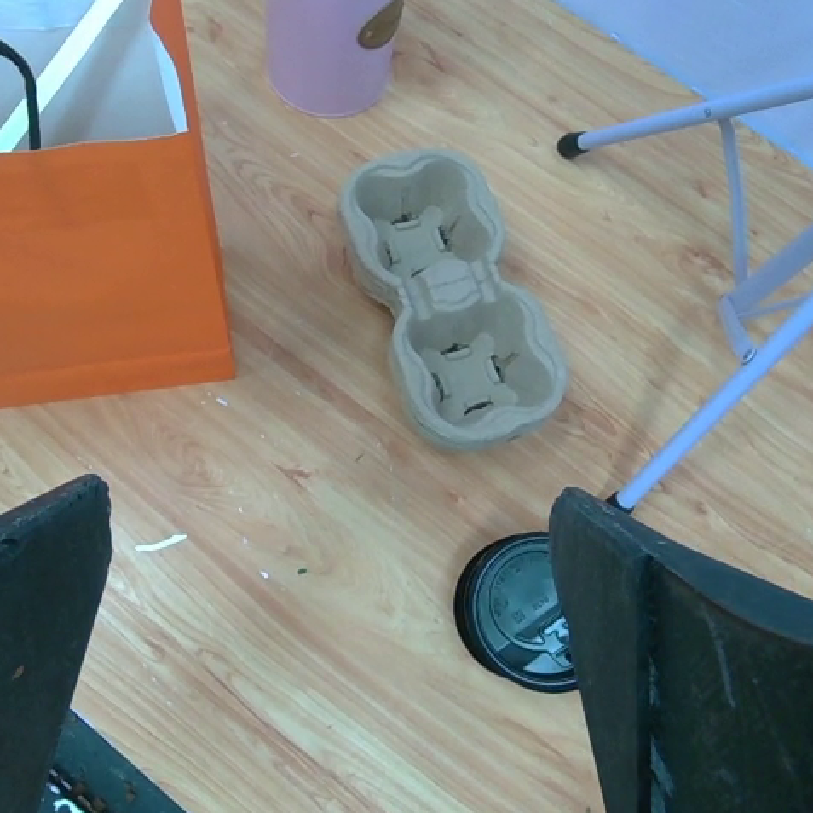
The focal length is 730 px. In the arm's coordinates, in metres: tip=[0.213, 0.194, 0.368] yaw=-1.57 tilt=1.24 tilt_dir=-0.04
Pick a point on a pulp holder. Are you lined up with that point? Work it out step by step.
Pulp holder: pixel (478, 358)
Spot straight below the gripper: (300, 620)
Offset right in the picture ≈ 0.121 m
Offset up in the picture ≈ 0.176 m
Picture right, in the arm's axes = (cos(yaw), sin(yaw)) = (cos(-1.57), sin(-1.57)) = (0.001, -1.000)
Picture up, in the arm's axes = (-sin(yaw), cos(yaw)) = (1.000, 0.001)
Move = offset right × picture right + offset up × picture up = 0.121 × (0.001, -1.000) + 0.176 × (1.000, 0.001) = (0.176, -0.121) m
New position = tip + move = (0.213, 0.194) + (0.176, -0.121) = (0.389, 0.073) m
Distance to move = √(0.176² + (-0.121)²) = 0.214 m
Lined up (within 0.02 m)? 0.214 ≥ 0.02, so no
